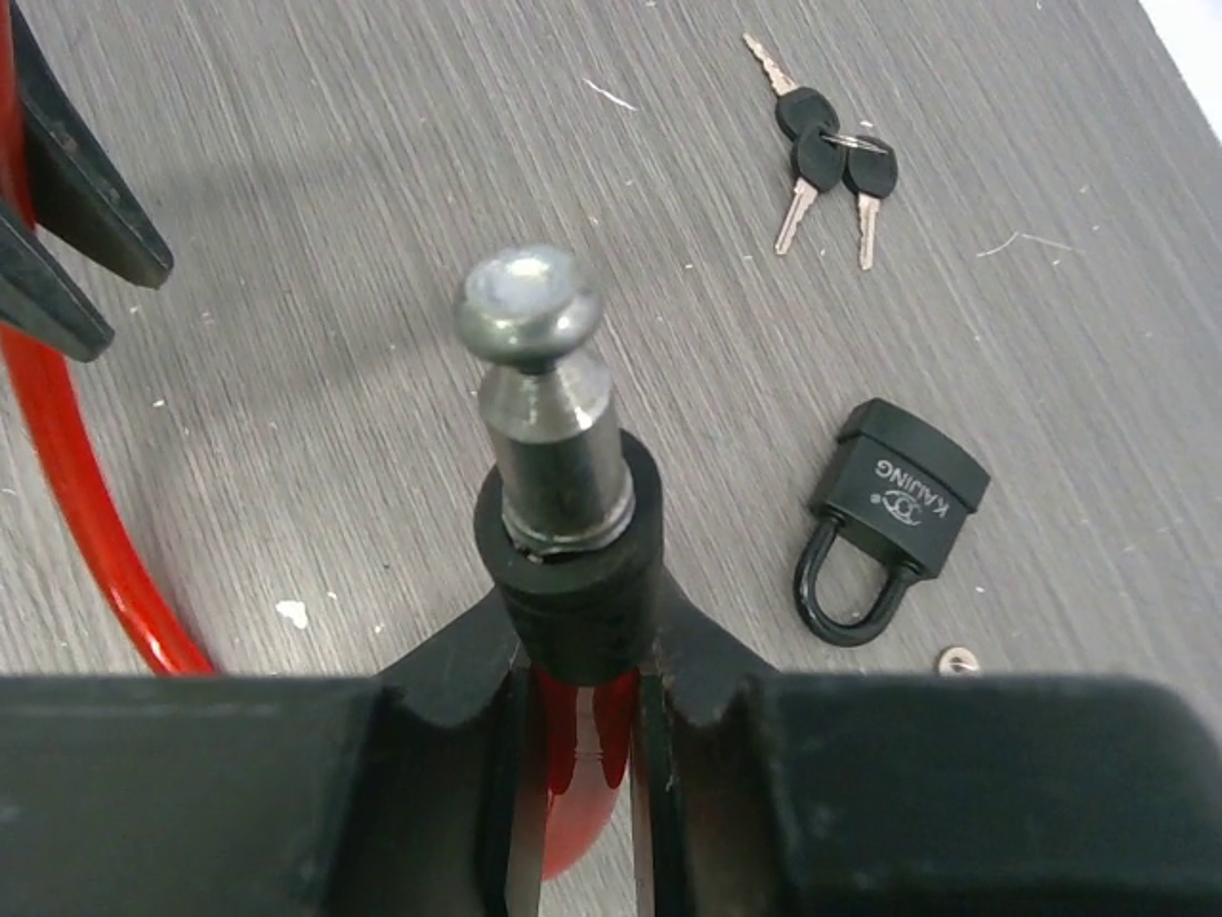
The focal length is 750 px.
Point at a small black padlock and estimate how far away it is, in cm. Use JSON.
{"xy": [898, 491], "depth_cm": 27.3}
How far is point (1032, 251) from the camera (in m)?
0.35
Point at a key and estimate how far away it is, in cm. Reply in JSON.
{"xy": [871, 172], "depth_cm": 33.1}
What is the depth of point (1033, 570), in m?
0.31
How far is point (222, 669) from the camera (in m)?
0.23
